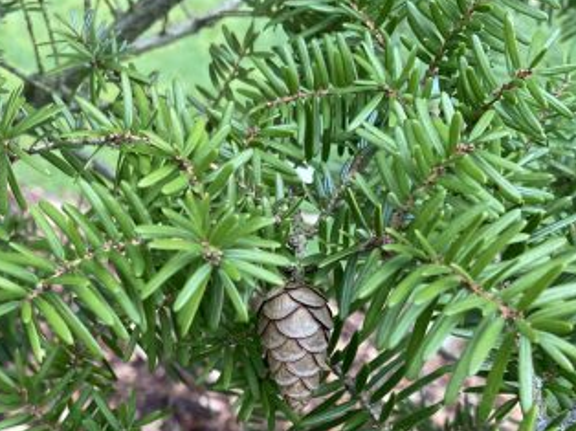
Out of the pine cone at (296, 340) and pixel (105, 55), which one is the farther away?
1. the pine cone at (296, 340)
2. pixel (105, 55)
2
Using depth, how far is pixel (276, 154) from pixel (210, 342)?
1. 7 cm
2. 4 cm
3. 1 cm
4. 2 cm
2
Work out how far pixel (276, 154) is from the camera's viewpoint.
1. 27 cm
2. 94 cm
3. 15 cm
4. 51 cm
1
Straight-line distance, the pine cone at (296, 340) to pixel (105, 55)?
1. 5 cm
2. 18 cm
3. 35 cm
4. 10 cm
4
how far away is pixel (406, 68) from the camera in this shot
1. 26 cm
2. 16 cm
1
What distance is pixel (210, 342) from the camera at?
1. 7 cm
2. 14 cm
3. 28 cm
3
